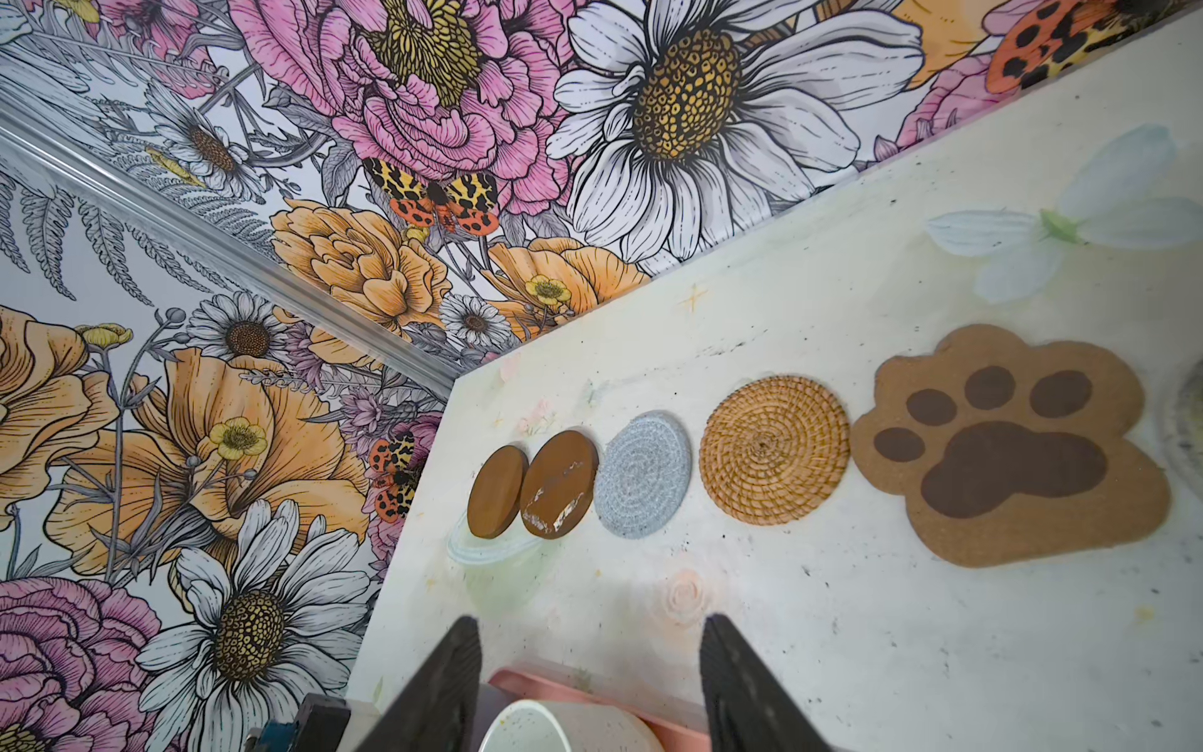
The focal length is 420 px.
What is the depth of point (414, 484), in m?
0.788
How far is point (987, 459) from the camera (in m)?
0.216
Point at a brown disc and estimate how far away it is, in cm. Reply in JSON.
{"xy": [557, 487], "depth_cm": 43.8}
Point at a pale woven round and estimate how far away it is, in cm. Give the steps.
Location: (774, 440)
Edges: (700, 454), (849, 446)
Apparent size = √((849 - 700)² + (454 - 446)²) = 149 px
Real size ≈ 10.3 cm
Depth = focal length × real size / apparent size = 420 × 10.3 / 149 = 29.0 cm
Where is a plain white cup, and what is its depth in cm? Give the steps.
Location: (532, 727)
Edges: (490, 725), (646, 725)
Apparent size = 646 - 490 = 156 px
Real size ≈ 9.3 cm
Depth = focal length × real size / apparent size = 420 × 9.3 / 156 = 25.0 cm
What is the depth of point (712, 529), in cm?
31.1
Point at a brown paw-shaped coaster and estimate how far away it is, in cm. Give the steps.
Location: (996, 424)
Edges: (987, 325), (1025, 559)
Apparent size = √((1025 - 987)² + (559 - 325)²) = 237 px
Real size ≈ 12.0 cm
Depth = focal length × real size / apparent size = 420 × 12.0 / 237 = 21.3 cm
